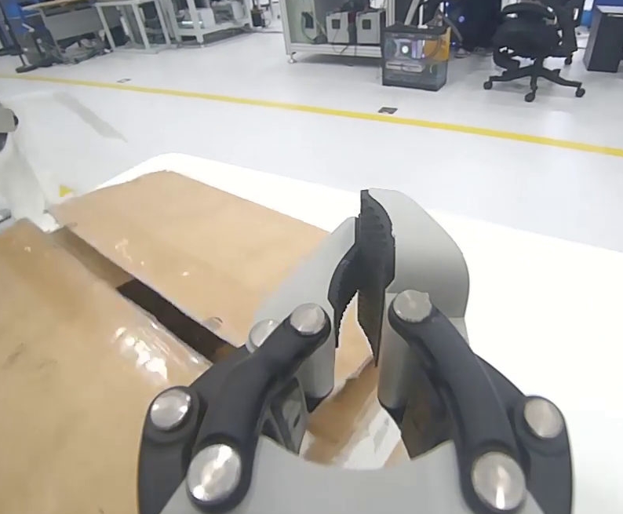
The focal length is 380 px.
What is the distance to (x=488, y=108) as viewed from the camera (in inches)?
90.15

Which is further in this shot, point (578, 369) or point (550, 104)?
point (550, 104)

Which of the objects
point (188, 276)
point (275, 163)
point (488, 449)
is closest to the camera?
point (488, 449)

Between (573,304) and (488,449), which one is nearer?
(488,449)

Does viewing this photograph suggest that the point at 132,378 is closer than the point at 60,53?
Yes

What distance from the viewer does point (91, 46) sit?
471.5cm

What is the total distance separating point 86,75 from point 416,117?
358.5 cm

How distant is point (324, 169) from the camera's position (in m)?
1.957

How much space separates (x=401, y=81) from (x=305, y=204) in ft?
8.444

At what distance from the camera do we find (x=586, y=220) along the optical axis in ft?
4.524

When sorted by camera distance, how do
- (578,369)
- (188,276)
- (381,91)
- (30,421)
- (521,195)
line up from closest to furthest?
(30,421) < (188,276) < (578,369) < (521,195) < (381,91)

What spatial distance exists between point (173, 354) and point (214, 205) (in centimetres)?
14.6

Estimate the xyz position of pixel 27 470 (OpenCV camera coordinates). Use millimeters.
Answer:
(-127, 96, 186)

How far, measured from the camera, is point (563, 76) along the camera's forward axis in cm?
255.6

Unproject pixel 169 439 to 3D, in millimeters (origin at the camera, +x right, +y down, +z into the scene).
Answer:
(-25, 32, 72)

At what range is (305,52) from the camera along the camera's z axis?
374.1 centimetres

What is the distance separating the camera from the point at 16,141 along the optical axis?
32.9cm

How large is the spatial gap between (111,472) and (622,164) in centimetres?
225.6

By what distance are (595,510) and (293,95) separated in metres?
3.026

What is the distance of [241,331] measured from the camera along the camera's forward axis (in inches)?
8.64

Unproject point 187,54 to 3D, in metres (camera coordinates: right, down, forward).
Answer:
(-1.441, -2.298, 4.291)

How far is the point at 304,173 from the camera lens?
1955mm

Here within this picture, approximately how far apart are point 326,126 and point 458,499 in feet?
8.093
